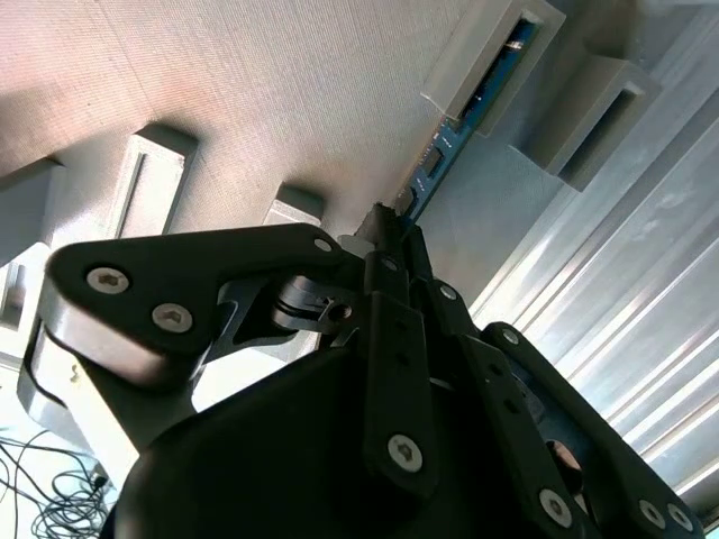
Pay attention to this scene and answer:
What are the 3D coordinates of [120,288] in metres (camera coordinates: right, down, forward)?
(-0.041, 0.004, 0.077)

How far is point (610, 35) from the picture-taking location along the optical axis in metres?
0.14

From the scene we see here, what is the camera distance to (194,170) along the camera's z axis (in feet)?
0.50

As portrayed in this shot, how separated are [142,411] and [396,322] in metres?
0.05

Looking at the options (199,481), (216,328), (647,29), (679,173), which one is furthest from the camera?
(679,173)

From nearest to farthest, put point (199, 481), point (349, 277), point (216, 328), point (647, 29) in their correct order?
point (199, 481)
point (216, 328)
point (349, 277)
point (647, 29)

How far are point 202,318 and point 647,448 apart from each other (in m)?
0.27

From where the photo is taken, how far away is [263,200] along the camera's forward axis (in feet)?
0.52

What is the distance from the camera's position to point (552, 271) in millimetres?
182

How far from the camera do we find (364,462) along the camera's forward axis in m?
0.06

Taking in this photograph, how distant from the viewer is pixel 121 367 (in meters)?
0.07

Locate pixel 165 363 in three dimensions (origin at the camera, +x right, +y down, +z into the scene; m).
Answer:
(-0.031, 0.015, 0.071)

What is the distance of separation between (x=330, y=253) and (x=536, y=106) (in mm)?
88

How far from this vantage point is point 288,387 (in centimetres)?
7.6

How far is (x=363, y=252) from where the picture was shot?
0.13 m

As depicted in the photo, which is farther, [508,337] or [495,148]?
[495,148]

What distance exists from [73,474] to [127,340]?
24.3cm

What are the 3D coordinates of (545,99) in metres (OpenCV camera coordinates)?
(0.061, -0.054, 0.144)

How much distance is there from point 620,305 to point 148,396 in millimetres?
192

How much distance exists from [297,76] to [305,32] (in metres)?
0.01

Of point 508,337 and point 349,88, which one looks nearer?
point 508,337

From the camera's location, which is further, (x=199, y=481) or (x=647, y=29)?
(x=647, y=29)

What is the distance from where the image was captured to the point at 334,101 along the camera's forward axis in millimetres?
142
